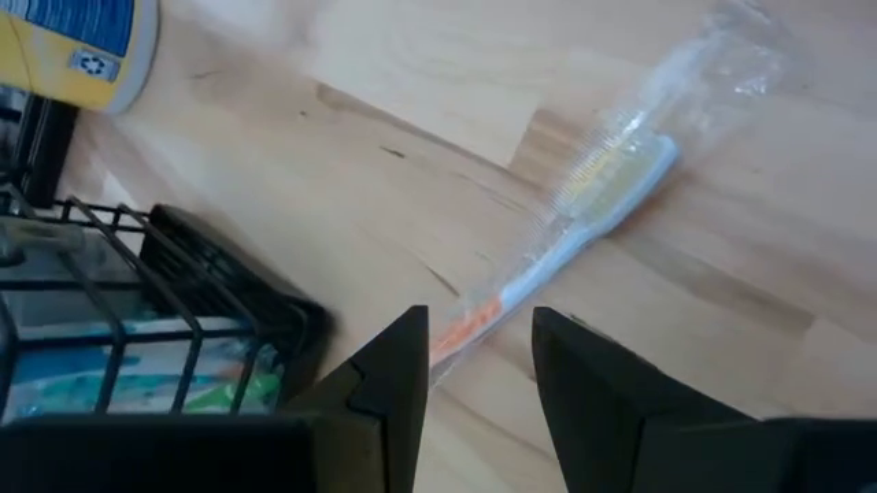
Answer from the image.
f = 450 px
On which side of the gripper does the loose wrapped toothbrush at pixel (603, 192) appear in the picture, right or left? Right
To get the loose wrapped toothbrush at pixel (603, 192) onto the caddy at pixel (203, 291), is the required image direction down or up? Down
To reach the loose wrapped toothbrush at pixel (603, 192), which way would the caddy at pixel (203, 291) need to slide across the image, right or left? Right
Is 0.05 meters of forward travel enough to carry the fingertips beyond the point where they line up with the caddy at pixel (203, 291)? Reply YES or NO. NO
